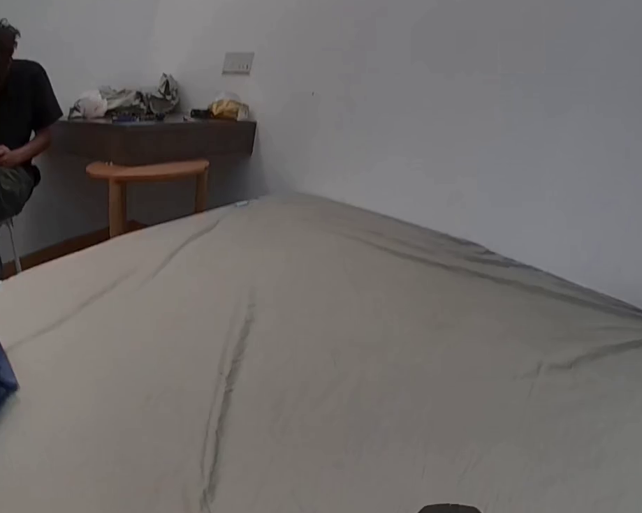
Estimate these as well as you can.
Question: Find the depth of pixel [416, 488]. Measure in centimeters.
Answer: 37 centimeters.

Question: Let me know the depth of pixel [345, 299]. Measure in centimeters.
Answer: 78 centimeters.

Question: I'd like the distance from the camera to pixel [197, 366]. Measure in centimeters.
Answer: I'd estimate 55 centimeters.

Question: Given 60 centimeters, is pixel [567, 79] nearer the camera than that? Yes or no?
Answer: No.

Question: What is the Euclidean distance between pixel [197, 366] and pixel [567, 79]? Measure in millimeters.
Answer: Roughly 1228 millimeters.

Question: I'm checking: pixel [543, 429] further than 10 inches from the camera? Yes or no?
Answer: Yes.

